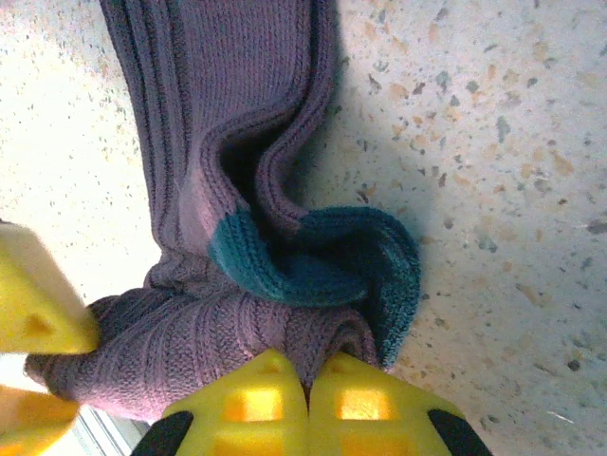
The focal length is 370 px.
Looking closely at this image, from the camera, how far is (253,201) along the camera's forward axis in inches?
3.26

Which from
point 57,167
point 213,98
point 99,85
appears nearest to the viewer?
point 213,98

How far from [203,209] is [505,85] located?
2.45 inches

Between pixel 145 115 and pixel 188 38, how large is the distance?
3.0 centimetres

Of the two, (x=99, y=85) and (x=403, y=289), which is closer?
(x=403, y=289)

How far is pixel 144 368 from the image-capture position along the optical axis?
0.090 meters

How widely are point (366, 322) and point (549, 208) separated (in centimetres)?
4.5

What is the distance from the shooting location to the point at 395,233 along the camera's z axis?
0.265ft

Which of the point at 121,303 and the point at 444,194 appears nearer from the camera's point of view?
the point at 444,194

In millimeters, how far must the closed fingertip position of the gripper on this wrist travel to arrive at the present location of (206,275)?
42

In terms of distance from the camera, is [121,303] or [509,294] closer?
[509,294]

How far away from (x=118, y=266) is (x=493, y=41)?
0.579 feet

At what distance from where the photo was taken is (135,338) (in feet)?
0.314

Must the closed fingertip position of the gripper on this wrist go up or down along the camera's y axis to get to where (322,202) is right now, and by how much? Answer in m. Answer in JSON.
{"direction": "up", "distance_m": 0.042}

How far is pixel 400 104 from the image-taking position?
0.262ft

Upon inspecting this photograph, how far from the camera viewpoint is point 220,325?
0.297 feet

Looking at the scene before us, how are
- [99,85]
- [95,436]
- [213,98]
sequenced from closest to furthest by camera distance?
[213,98] → [99,85] → [95,436]

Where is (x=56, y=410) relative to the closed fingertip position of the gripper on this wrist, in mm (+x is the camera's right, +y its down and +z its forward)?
(-64, 11, 0)

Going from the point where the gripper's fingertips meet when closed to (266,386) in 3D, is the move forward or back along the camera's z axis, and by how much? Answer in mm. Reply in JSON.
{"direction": "back", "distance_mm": 21}

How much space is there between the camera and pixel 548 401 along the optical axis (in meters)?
0.074

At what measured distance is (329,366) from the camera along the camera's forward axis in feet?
0.266

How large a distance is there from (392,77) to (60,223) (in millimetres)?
213

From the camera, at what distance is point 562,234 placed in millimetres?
67

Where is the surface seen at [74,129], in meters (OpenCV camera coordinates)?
(-0.112, -0.049, 0.178)

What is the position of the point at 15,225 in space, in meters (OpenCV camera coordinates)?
(-0.074, -0.002, 0.093)

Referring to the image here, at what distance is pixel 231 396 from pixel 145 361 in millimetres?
33

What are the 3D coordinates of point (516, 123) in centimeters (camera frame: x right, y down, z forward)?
(3.9, -2.0, 6.8)
